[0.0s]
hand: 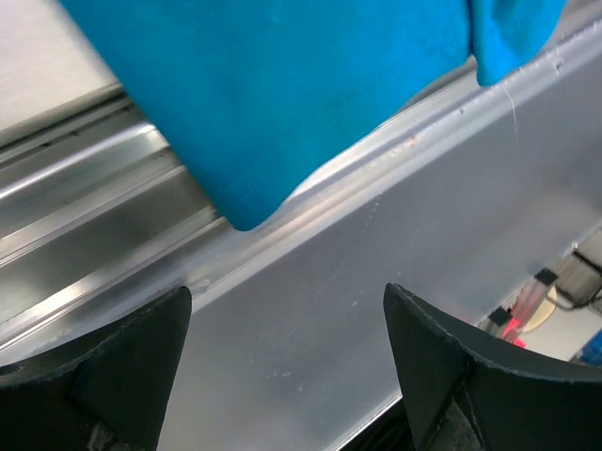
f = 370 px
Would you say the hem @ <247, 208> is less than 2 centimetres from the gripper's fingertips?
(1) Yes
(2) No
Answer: 2
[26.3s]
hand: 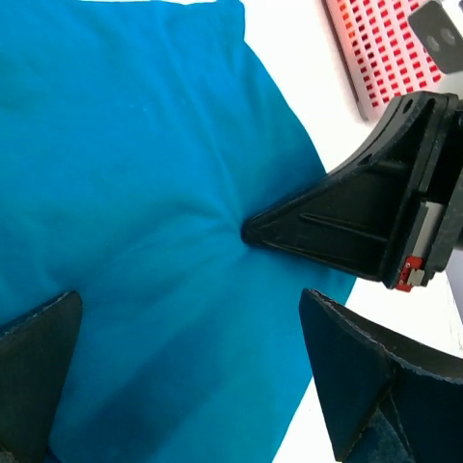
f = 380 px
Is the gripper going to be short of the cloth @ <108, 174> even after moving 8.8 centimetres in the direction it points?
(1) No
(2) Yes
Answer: 1
